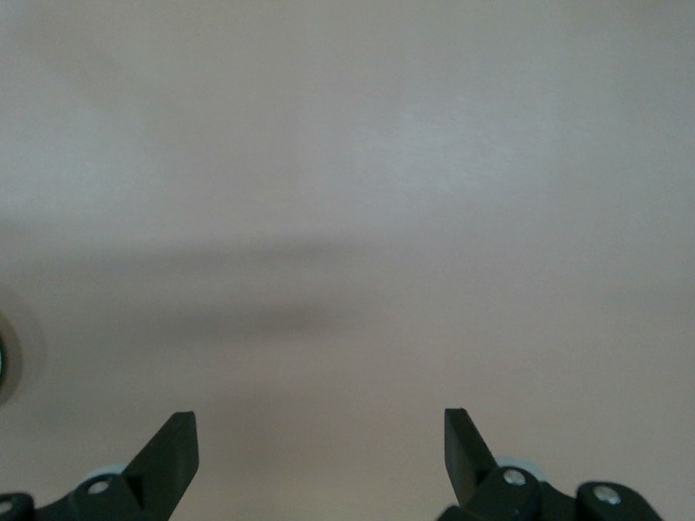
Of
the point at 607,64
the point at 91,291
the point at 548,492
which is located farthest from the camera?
the point at 91,291

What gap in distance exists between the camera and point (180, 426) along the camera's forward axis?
13.6 cm

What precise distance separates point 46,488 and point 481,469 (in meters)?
0.796

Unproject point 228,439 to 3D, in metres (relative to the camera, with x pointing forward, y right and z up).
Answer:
(0.630, -0.183, -0.267)

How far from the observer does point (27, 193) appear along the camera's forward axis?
1.920ft

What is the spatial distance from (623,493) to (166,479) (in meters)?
0.122

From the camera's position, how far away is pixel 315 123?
55.8 cm

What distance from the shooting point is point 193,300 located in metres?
0.601

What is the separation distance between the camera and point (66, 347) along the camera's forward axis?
2.028 ft

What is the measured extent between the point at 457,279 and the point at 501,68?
11.03 inches

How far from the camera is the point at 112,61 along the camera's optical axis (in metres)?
0.556

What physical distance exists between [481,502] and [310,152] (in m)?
0.517

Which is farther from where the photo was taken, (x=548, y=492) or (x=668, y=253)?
(x=668, y=253)

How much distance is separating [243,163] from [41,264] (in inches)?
13.05

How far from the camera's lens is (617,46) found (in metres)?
0.527

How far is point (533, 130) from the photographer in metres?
0.547

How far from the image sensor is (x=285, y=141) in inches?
22.15

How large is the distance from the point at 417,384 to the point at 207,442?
1.071 ft

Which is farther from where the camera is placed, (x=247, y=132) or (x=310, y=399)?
(x=310, y=399)

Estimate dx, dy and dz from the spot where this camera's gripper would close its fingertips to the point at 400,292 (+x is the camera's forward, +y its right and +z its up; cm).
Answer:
(42.4, 8.0, 1.7)

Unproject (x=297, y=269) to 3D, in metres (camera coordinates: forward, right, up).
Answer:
(0.589, -0.074, -0.011)

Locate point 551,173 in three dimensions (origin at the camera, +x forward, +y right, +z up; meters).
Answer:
(0.554, 0.266, 0.118)

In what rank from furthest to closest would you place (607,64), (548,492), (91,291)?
(91,291), (607,64), (548,492)

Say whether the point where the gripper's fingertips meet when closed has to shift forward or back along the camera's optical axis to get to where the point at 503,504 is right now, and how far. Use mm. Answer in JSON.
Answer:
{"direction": "back", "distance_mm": 69}

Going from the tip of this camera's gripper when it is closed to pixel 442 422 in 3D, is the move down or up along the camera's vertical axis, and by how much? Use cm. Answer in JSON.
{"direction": "down", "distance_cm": 17.5}

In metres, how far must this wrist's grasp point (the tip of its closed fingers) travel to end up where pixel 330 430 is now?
0.496

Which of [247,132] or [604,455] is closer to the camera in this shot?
[247,132]
